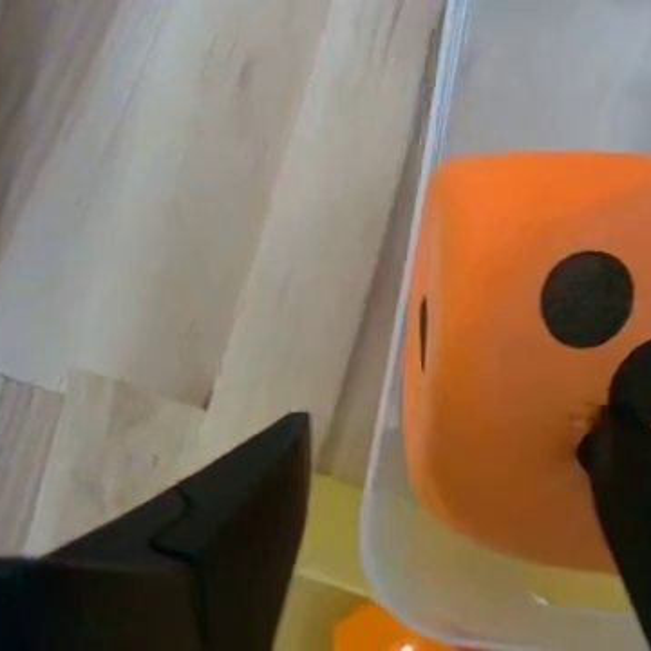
Tell me how to nudge the arm so it's aiming right at the orange dice at column 635, row 279. Give it in metres.
right by 0.029m, up by 0.031m
